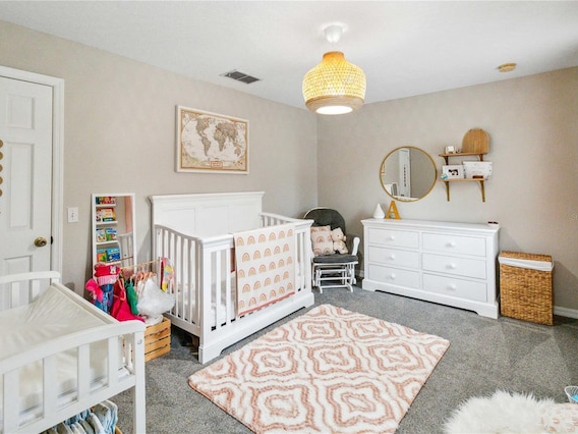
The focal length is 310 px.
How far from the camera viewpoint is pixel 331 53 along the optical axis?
2.13 m

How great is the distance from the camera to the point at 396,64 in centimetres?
290

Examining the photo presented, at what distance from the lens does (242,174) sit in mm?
3730

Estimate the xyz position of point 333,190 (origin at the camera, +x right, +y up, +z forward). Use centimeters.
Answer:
(66, 41, 470)

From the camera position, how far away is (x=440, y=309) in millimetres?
3321

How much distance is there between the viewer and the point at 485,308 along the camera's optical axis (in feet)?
10.3

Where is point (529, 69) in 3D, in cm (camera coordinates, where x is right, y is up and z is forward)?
(235, 143, 309)

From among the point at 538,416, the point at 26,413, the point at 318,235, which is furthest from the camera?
the point at 318,235

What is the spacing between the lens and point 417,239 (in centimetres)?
357

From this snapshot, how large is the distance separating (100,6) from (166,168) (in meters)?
1.37

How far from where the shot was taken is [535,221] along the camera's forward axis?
3.26 m

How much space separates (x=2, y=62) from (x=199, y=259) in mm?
1866

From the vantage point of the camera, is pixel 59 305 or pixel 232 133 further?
pixel 232 133

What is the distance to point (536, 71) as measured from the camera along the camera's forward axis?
3.15m

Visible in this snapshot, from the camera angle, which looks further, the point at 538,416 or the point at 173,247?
the point at 173,247

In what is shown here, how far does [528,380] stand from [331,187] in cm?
318

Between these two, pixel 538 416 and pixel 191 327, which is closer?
pixel 538 416

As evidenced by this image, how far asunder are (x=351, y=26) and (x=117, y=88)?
1.95m

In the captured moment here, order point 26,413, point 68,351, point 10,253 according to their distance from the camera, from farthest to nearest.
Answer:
point 10,253
point 68,351
point 26,413

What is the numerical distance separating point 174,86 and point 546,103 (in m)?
3.68

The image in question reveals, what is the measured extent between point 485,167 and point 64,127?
13.1ft

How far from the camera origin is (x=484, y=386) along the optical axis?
2.03 m

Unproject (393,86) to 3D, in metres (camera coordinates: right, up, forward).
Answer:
(1.17, 1.47, 3.53)
